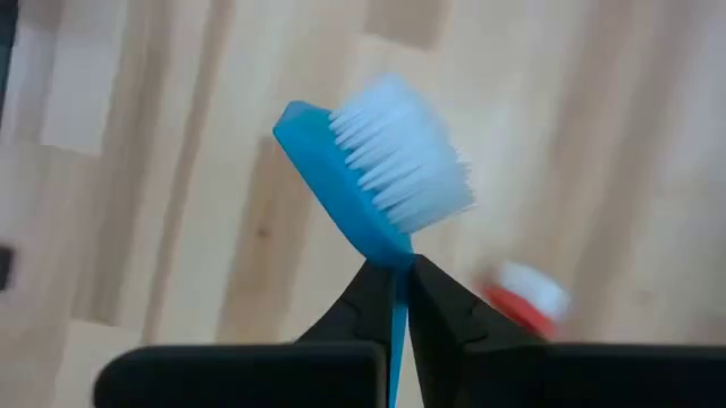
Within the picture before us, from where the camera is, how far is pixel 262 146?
22.9 cm

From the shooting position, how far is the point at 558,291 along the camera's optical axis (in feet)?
0.739

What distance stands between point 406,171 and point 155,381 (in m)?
0.070

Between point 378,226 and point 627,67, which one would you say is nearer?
point 378,226

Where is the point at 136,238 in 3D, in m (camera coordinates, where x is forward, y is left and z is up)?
(0.234, 0.144, -0.021)

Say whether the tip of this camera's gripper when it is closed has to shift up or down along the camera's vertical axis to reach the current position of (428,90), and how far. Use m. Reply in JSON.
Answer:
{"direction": "up", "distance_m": 0.090}

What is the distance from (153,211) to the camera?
9.13 inches

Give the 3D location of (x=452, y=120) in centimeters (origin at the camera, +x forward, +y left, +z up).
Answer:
(23.2, -5.6, 5.4)

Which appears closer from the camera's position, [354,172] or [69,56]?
[354,172]

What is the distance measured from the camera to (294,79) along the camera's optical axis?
0.225 metres

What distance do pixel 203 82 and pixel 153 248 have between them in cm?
11.0

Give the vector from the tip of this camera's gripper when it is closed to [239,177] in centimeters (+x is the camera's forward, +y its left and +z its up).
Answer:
(12.2, 8.7, 3.6)

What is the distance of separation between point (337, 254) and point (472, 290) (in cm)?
9.3

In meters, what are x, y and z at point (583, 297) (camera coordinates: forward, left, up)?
(0.250, -0.151, -0.063)

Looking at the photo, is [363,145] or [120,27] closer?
[363,145]

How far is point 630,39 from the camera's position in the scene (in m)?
0.233

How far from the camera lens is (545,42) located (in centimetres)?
23.0

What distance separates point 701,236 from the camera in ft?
0.820

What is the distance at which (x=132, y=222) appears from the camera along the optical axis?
232mm

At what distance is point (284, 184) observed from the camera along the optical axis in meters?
0.232

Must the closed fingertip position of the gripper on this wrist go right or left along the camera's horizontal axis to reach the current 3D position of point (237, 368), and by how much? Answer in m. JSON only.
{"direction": "left", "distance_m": 0.023}

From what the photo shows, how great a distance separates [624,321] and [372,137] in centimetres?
26.0

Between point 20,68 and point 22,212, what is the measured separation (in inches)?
3.42

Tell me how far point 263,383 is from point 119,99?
0.245 m

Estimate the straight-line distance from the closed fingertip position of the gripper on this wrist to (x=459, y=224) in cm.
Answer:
14.1
